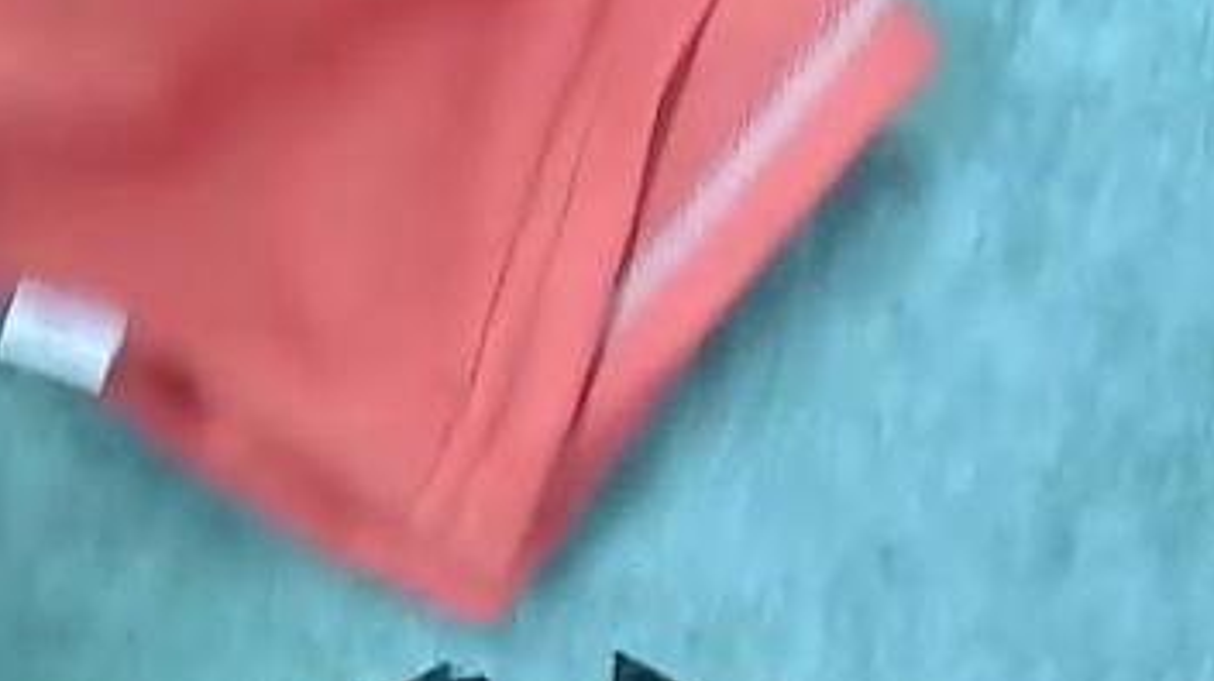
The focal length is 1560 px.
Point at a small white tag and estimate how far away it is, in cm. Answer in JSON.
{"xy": [60, 338], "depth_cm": 23.7}
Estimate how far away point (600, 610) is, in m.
0.28
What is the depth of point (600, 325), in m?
0.25
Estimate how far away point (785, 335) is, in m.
0.27
